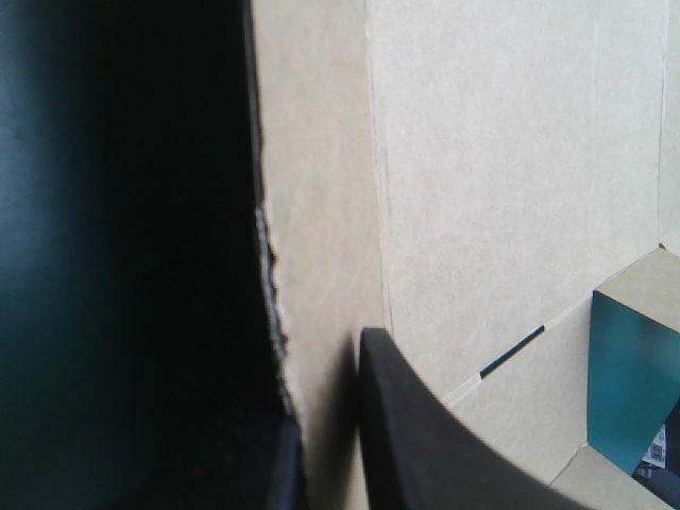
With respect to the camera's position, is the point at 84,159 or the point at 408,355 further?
the point at 408,355

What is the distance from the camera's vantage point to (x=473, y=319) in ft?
0.73

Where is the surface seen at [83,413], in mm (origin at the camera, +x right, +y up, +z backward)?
(-55, -40, -115)

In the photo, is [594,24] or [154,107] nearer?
[154,107]

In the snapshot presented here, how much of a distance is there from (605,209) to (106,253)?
277mm

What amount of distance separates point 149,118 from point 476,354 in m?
0.17

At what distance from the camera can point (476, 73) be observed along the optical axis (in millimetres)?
199

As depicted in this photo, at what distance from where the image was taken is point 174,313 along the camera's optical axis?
4.89 inches

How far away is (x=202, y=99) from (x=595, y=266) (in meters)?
0.26

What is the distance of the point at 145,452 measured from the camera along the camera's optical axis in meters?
0.13

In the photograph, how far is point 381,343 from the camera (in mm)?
107

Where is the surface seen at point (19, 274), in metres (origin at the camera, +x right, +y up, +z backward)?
(-0.061, -0.009, -0.103)

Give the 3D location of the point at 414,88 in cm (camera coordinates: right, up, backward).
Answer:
(2.7, 4.7, -17.6)

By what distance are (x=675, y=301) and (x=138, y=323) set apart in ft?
0.97

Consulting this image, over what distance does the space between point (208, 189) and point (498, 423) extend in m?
0.19

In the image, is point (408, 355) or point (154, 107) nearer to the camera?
point (154, 107)

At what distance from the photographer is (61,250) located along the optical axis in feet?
0.35

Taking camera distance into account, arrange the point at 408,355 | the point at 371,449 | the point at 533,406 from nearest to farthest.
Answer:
the point at 371,449 → the point at 408,355 → the point at 533,406

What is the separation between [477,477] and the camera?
65mm

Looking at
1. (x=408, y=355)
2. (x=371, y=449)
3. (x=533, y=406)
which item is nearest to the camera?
(x=371, y=449)

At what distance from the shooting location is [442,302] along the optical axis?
20.6 centimetres

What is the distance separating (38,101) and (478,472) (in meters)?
0.10

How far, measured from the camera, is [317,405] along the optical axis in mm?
86
